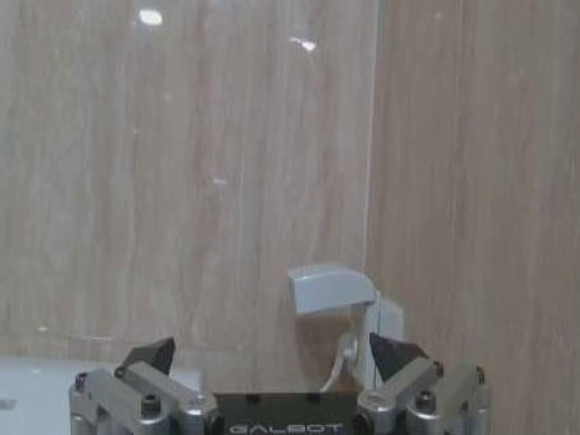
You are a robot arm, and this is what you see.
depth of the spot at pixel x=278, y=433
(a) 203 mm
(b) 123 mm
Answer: b
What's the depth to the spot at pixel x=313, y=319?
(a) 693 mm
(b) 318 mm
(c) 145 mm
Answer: a
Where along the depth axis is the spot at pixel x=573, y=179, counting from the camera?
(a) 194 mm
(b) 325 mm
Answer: b
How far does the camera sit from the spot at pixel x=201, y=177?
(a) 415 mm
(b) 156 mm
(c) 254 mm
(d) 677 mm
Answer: d
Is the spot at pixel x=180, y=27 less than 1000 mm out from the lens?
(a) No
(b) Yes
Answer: b
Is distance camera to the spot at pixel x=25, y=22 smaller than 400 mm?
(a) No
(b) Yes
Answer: a
